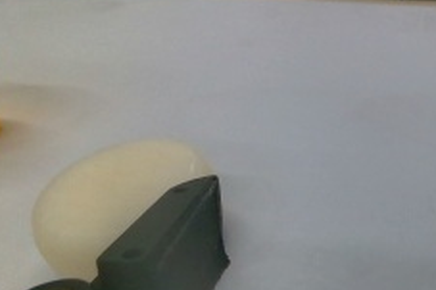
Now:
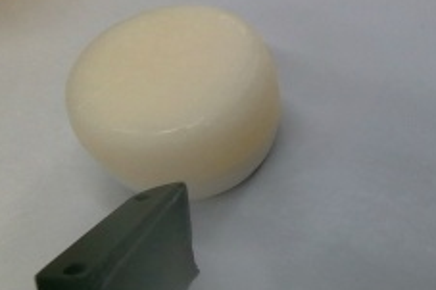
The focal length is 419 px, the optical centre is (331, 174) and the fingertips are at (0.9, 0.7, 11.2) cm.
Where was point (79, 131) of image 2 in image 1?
[42, 241]
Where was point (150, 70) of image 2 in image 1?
[110, 186]
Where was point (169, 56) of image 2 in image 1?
[127, 174]
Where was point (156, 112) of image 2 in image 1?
[114, 215]
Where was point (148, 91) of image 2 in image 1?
[108, 201]
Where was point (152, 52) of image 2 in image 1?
[112, 173]
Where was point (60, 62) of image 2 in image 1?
[28, 205]
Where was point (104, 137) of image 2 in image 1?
[67, 242]
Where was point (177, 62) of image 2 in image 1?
[133, 178]
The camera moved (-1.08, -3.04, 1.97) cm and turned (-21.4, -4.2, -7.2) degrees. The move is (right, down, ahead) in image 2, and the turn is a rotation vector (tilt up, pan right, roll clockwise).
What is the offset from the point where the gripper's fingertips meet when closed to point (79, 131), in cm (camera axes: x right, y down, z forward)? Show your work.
Same point in image 1: (42, 241)
Lens distortion: small
Without the rotation = (42, 241) rotated by (21.4, 4.2, 7.2) degrees = (82, 49)
Parallax in y = 49 - 131 = -82 px
Pixels from centre = 49 - 174 = -125 px
Depth = (focal length * move down - pixels from centre * move ahead) / parallax = (419 * (-3.04) - (-125) * 1.97) / (-82) = (-1273.76 - (-246.25)) / (-82) = -1027.51 / (-82) = 12.5 cm
Right of the camera = (x - centre x) * depth / focal length = (79 - 331) * 12.5 / 419 = -7.5 cm
Down from the camera = (y - centre y) * depth / focal length = (131 - 174) * 12.5 / 419 = -1.3 cm
From the fingertips = (right, down, depth) - fingertips = (-7.5, -1.3, 12.5) - (0.9, 0.7, 11.2) = (-8.4, -2.0, 1.3) cm
Between the fingers? no
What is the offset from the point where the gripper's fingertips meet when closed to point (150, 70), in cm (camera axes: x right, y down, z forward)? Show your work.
Same point in image 1: (110, 186)
Lens distortion: small
Without the rotation = (110, 186) rotated by (21.4, 4.2, 7.2) degrees = (144, -2)
Parallax in y = -2 - 70 = -72 px
Pixels from centre = -2 - 174 = -176 px
Depth = (focal length * move down - pixels from centre * move ahead) / parallax = (419 * (-3.04) - (-176) * 1.97) / (-72) = (-1273.76 - (-346.72)) / (-72) = -927.04 / (-72) = 12.9 cm
Right of the camera = (x - centre x) * depth / focal length = (150 - 331) * 12.9 / 419 = -5.6 cm
Down from the camera = (y - centre y) * depth / focal length = (70 - 174) * 12.9 / 419 = -3.2 cm
From the fingertips = (right, down, depth) - fingertips = (-5.6, -3.2, 12.9) - (0.9, 0.7, 11.2) = (-6.5, -3.9, 1.7) cm
Between the fingers? no
